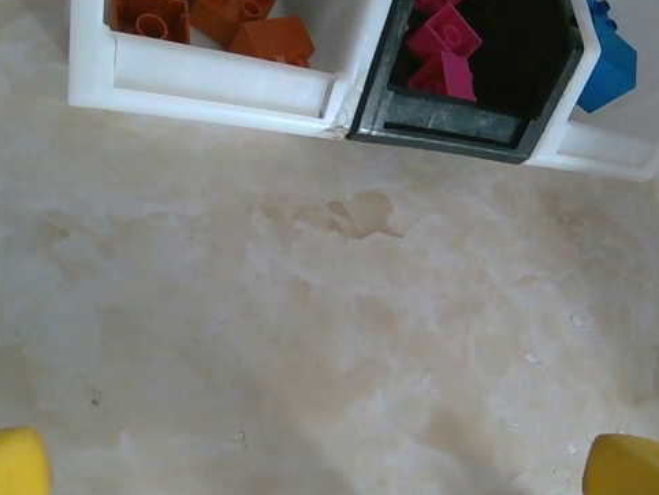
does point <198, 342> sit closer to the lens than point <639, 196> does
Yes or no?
yes

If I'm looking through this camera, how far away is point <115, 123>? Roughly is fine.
about 23 cm

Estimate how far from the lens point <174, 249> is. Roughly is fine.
about 23 cm

